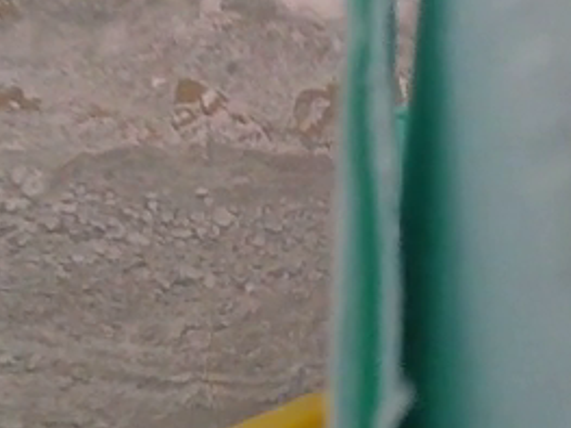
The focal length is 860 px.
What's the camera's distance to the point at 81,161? Roughly 0.158 m.
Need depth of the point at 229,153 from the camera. Roughly 0.158 m.
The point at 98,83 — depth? Roughly 0.162 m.
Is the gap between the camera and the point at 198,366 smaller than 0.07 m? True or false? False.
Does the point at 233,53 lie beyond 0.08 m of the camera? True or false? True.
